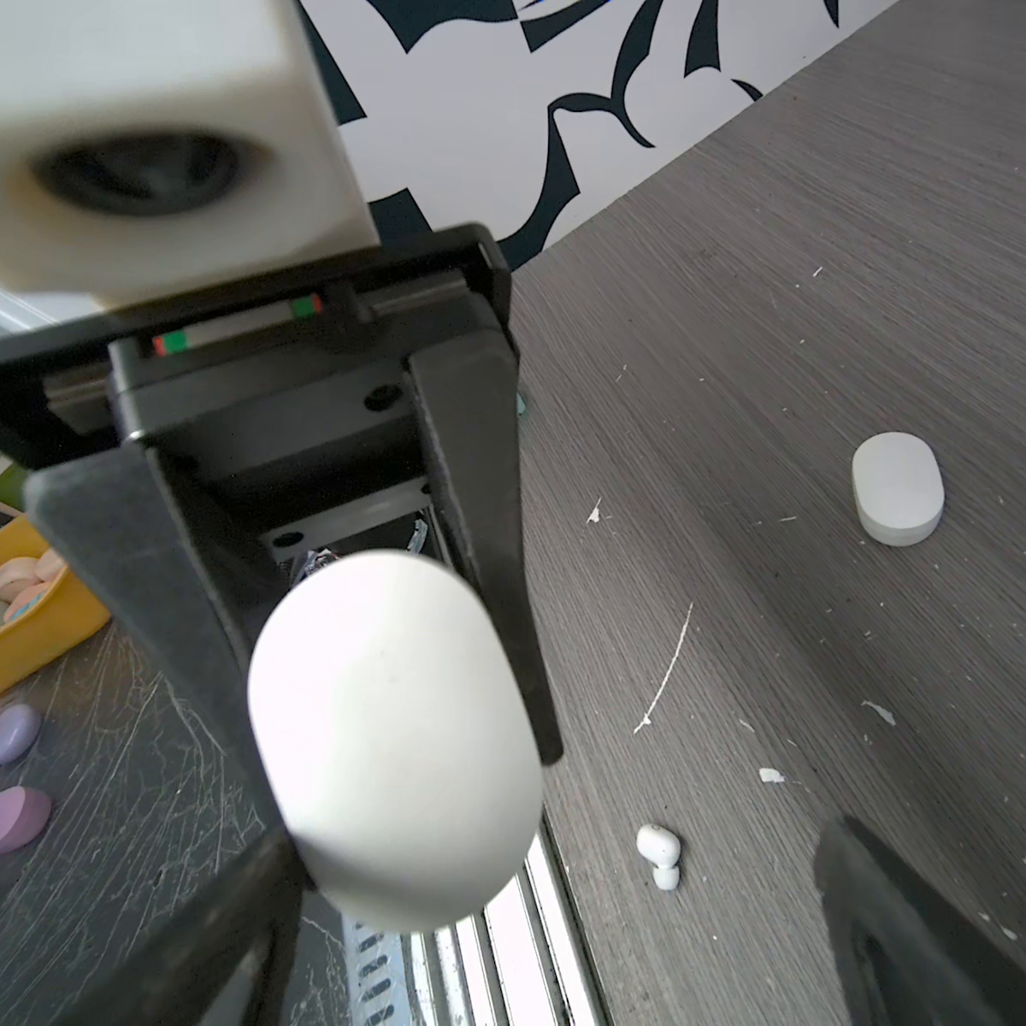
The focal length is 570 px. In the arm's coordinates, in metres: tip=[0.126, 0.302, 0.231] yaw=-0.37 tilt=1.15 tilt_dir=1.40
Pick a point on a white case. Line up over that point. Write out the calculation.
White case: pixel (394, 738)
Where the gripper would land: (754, 925)
Gap right in the image: about -0.018 m
Gap up in the image: about 0.012 m
Image right, in the arm's axes = (cos(yaw), sin(yaw)) = (cos(-0.37), sin(-0.37)) = (0.932, -0.362)
Image up, in the arm's axes = (-sin(yaw), cos(yaw)) = (0.362, 0.932)
Move = gap right * image right + gap up * image up = -0.018 * (0.932, -0.362) + 0.012 * (0.362, 0.932) = (-0.012, 0.018) m
Goal = tip + move = (0.126, 0.302) + (-0.012, 0.018) = (0.114, 0.320) m
Distance to move = sqrt((-0.012)^2 + 0.018^2) = 0.022 m
Lined up already (within 0.02 m)? 0.022 >= 0.02, so no
